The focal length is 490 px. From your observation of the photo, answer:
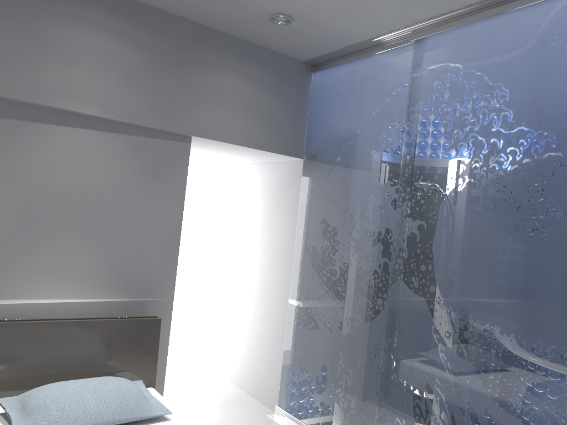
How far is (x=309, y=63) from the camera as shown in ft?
12.6

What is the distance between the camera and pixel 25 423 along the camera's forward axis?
2165 millimetres

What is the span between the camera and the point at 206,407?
3813 millimetres

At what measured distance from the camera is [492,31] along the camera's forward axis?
2.56m

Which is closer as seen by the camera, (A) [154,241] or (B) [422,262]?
(B) [422,262]

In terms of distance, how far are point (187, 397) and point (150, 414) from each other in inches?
63.3

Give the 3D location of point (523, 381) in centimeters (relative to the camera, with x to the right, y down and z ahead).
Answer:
(110, 77, 225)

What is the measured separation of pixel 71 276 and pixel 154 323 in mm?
563

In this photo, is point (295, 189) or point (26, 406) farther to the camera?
point (295, 189)

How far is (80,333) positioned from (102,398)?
0.50 meters

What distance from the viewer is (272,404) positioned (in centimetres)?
388

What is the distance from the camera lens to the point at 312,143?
12.4 ft

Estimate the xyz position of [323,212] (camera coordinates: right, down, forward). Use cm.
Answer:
(29, 0, 357)

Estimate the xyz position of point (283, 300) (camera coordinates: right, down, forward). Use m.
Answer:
(0.00, 0.70, 3.91)

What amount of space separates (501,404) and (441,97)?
5.37ft

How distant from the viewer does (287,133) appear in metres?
3.76

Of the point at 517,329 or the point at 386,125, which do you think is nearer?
the point at 517,329

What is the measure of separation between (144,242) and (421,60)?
206cm

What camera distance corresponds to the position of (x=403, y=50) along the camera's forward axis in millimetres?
3087

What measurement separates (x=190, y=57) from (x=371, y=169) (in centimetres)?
140

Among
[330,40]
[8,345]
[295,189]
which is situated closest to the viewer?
[8,345]

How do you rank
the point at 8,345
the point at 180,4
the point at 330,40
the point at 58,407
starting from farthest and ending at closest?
the point at 330,40, the point at 180,4, the point at 8,345, the point at 58,407

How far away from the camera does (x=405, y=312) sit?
9.33ft
